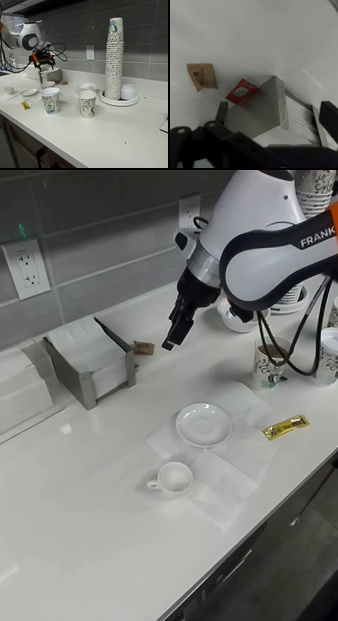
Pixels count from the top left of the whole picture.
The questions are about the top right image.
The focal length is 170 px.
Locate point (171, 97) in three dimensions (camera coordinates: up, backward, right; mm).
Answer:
(-27, -339, -167)

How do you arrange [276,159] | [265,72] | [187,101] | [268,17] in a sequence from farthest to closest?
1. [187,101]
2. [265,72]
3. [268,17]
4. [276,159]

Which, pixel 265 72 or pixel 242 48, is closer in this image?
pixel 242 48

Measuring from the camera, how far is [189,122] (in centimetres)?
34.5

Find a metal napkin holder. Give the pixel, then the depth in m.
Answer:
(255, 112), 0.303 m

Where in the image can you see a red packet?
(241,91)

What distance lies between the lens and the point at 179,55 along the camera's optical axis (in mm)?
297

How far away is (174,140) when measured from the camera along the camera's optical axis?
0.095 m

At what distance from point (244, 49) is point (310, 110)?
0.194 metres

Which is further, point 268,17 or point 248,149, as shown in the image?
point 268,17

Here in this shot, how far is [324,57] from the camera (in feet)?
0.950

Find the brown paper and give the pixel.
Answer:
(202, 76)

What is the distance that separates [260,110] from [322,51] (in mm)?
138

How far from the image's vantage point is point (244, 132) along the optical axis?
0.294 m

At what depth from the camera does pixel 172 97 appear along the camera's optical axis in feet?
1.114

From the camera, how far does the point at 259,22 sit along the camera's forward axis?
0.831 feet

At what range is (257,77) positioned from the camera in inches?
12.83

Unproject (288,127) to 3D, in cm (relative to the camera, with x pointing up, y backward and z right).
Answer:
(-6.5, -25.8, 5.0)

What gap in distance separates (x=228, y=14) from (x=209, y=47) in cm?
6.7

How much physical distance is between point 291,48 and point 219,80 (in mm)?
146
